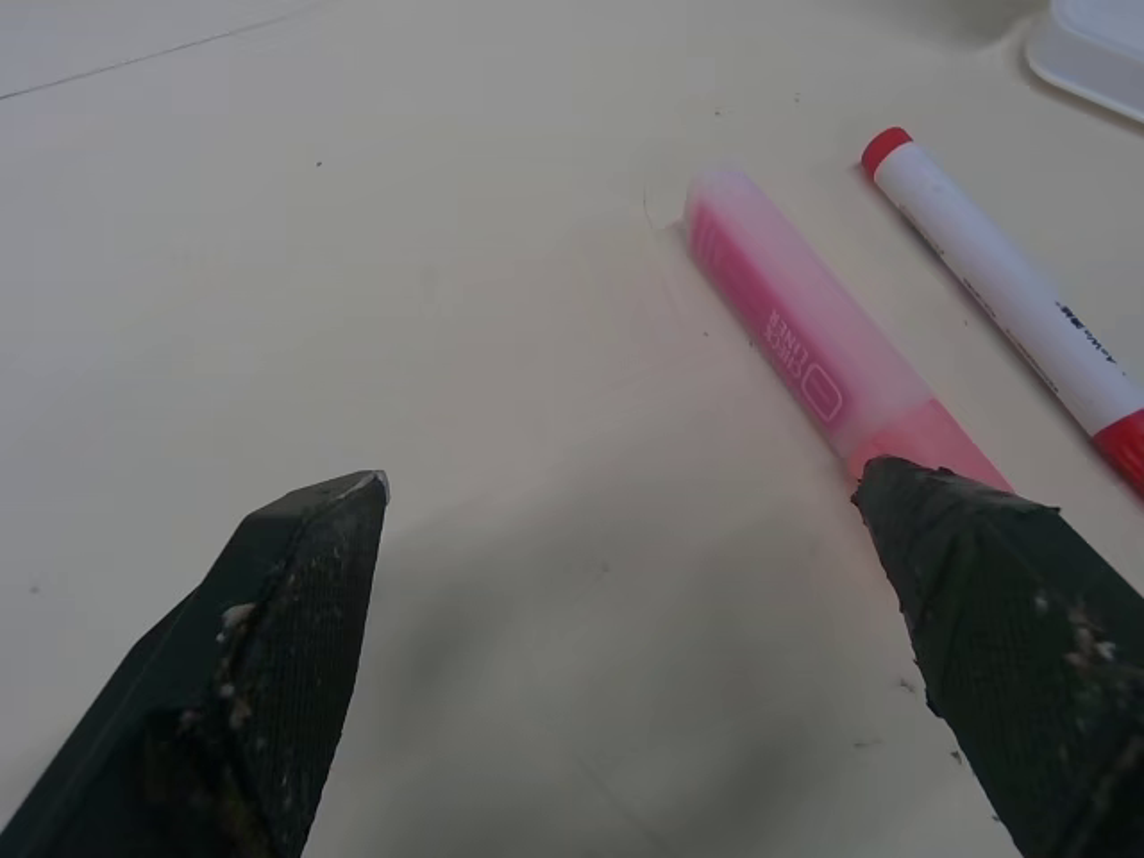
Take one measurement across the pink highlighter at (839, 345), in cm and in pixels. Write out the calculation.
Real size ~ 2.2 cm
Edges: (788, 389), (869, 321)
Size in pixels = sqrt((869 - 788)**2 + (389 - 321)**2) = 106 px
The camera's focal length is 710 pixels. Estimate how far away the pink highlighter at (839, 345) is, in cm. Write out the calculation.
Distance = focal length * real size / size in pixels = 710 * 2.2 / 106 = 14.7 cm
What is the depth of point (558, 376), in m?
0.159
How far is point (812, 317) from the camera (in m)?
0.148
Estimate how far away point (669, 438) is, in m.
0.153
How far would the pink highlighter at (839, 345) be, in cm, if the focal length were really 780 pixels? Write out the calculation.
Distance = focal length * real size / size in pixels = 780 * 2.2 / 106 = 16.2 cm
